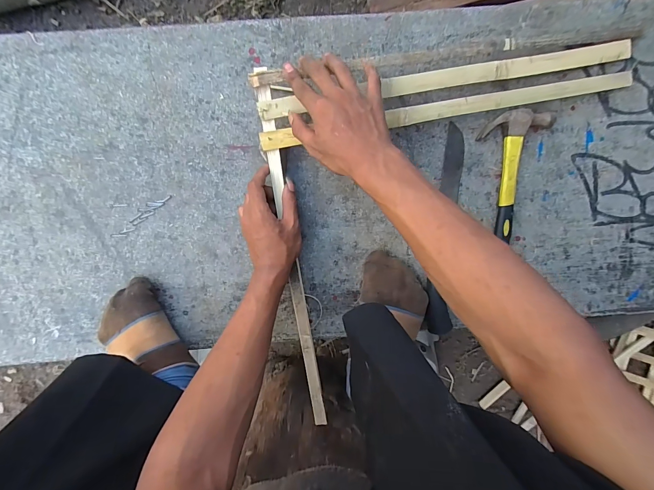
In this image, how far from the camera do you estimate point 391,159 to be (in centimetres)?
32.3

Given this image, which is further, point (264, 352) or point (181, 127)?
point (181, 127)

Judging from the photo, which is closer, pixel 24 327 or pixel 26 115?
pixel 26 115

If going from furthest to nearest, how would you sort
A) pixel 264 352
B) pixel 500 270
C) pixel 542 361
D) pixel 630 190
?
1. pixel 630 190
2. pixel 264 352
3. pixel 500 270
4. pixel 542 361

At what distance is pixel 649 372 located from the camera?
798 millimetres

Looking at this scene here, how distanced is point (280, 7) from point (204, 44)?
1.082 ft

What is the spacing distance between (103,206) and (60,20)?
50.6 cm

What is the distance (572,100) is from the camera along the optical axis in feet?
1.440

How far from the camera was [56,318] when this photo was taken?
470 mm

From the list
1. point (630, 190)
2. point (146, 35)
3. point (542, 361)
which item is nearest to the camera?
point (542, 361)

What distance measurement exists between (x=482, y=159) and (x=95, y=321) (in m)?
0.615

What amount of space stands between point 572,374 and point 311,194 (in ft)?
1.135

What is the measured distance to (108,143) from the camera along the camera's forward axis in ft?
1.419

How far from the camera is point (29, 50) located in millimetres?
409

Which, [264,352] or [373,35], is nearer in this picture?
[264,352]

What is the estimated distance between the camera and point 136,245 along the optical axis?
458mm

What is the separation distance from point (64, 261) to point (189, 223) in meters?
0.188

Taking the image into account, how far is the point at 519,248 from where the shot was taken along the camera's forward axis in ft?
1.549

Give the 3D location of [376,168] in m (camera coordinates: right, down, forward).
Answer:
(0.051, -0.078, 0.323)

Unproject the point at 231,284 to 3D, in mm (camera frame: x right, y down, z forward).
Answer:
(-143, 60, 473)

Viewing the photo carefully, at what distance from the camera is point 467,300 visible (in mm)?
263

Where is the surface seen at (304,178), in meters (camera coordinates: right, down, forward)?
(-0.031, -0.094, 0.451)

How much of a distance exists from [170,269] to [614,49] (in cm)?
68.0
